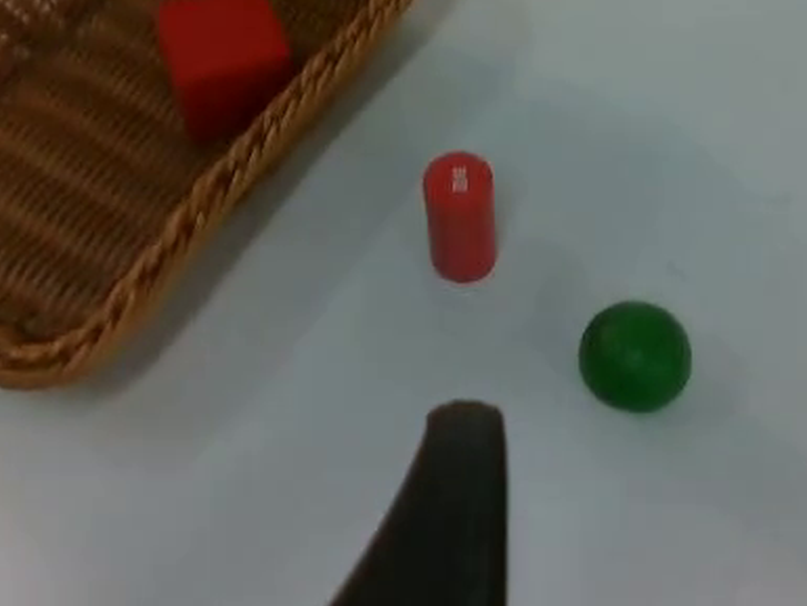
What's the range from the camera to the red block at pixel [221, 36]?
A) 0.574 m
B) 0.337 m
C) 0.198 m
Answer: A
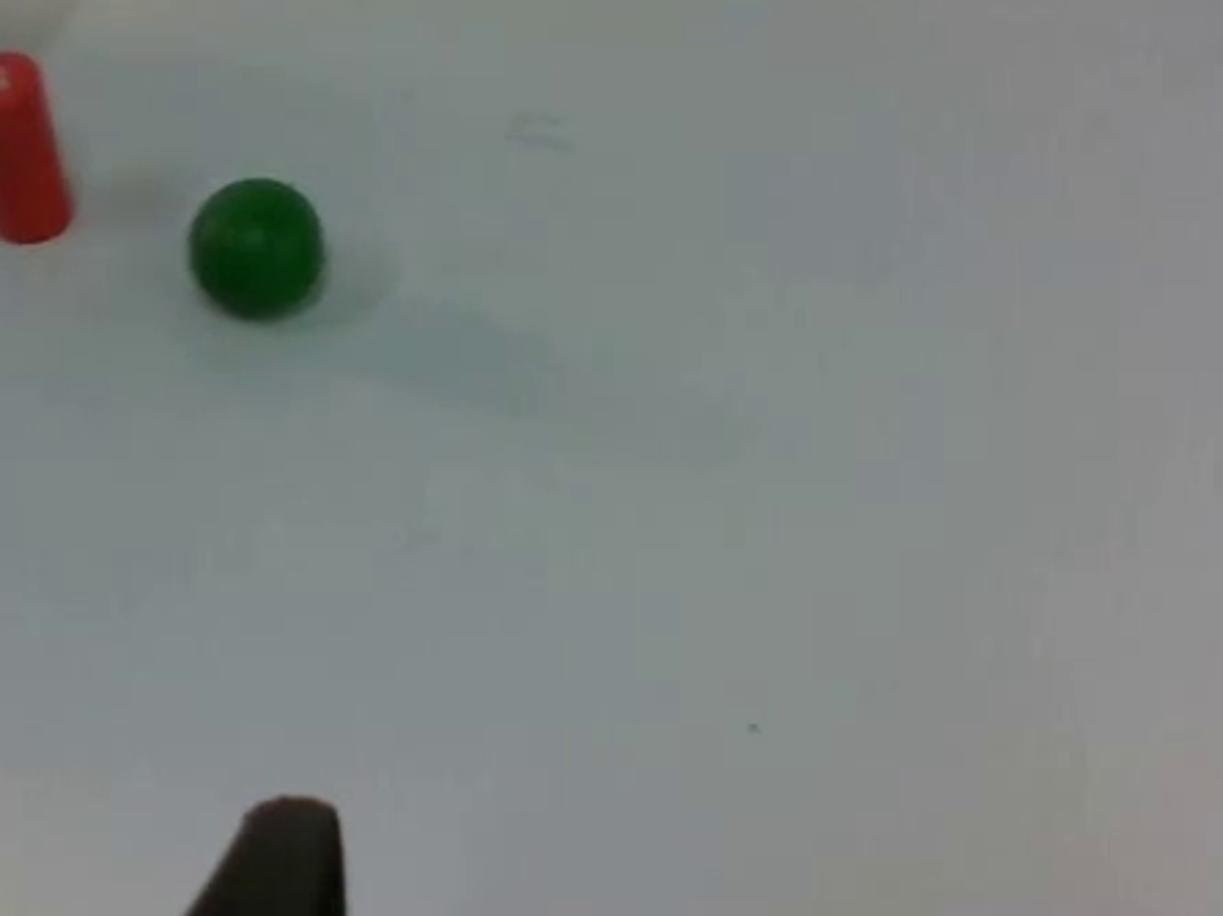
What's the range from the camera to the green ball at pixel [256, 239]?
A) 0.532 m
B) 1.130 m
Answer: A
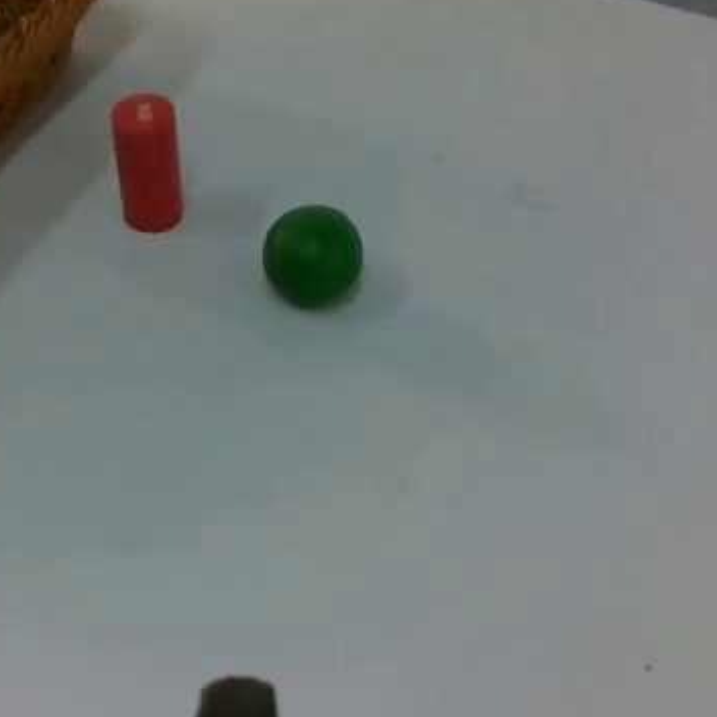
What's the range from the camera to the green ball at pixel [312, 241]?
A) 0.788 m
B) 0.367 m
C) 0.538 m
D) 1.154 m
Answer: C
